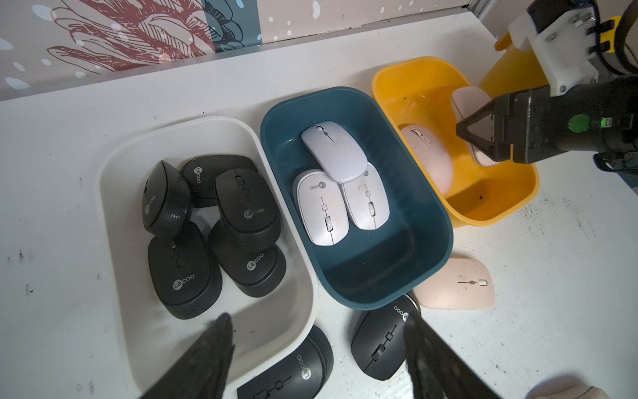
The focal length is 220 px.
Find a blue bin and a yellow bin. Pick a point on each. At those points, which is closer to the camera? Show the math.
Blue bin: at (379, 262), depth ≈ 29.0 cm
Yellow bin: at (415, 85), depth ≈ 39.0 cm
Comparison: 29.0 < 39.0
Closer to the camera: blue bin
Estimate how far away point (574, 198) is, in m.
0.381
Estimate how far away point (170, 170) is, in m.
0.245
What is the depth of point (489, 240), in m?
0.330
